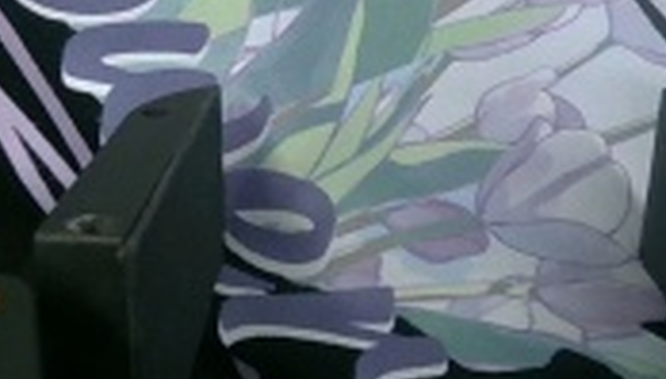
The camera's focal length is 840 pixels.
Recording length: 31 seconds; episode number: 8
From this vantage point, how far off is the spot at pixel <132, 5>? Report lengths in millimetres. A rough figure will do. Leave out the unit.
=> 113
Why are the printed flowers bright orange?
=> They aren't orange; the printed flowers are pale purple.
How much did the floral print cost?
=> Can't tell from the photo.
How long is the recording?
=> 31 seconds
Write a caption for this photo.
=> A dark, blocky object stands out against a floral print with green leaves and curling purple shapes.
